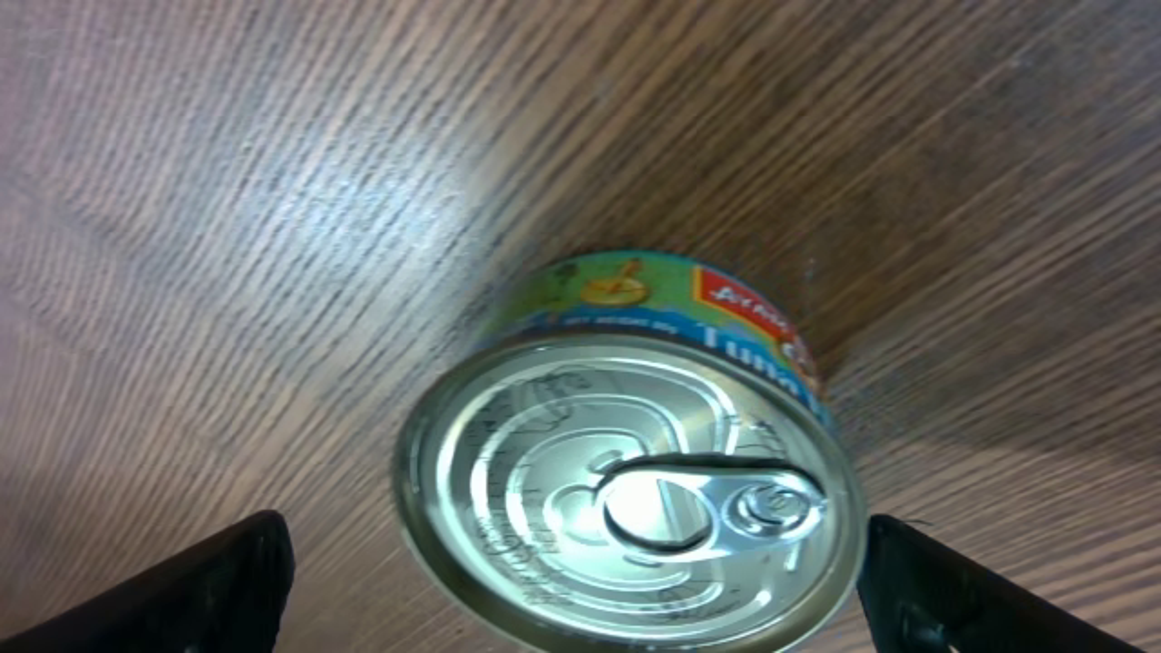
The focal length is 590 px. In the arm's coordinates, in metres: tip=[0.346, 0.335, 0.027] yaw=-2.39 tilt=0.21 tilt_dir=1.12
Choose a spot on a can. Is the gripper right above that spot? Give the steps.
Can: pixel (630, 497)
Going straight down, the gripper lands at: (579, 519)
Gap right in the image ≈ 0.008 m
Gap up in the image ≈ 0.007 m
Image right, in the arm's axes = (cos(yaw), sin(yaw)) = (cos(-2.39), sin(-2.39)) = (-0.731, -0.683)
Image up, in the arm's axes = (-sin(yaw), cos(yaw)) = (0.683, -0.731)
Move = gap right × image right + gap up × image up = 0.008 × (-0.731, -0.683) + 0.007 × (0.683, -0.731) = (-0.001, -0.011) m
New position = tip + move = (0.346, 0.335) + (-0.001, -0.011) = (0.345, 0.324) m
Length of the move = √((-0.001)² + (-0.011)²) = 0.011 m
Lined up (within 0.02 m)? 0.011 < 0.02, so yes
